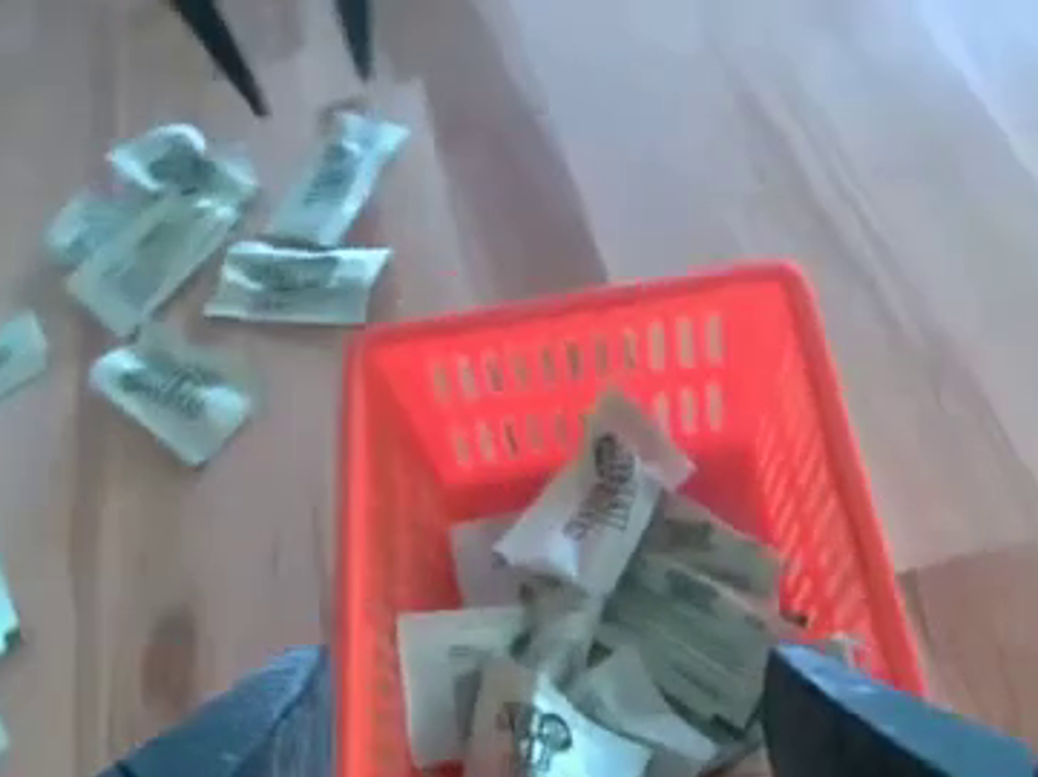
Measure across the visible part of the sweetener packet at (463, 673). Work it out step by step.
Real size ≈ 2.8 cm
Edges: (458, 612), (468, 733)
Size in the image = √((468 - 458)² + (733 - 612)²) = 121 px
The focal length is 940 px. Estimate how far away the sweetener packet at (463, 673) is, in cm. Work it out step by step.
Distance = focal length × real size / size in the image = 940 × 2.8 / 121 = 21.8 cm
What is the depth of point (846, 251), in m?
0.291
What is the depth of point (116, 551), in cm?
29.3
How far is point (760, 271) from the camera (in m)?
0.222
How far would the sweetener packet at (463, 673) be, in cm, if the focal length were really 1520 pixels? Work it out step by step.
Distance = focal length × real size / size in the image = 1520 × 2.8 / 121 = 35.2 cm
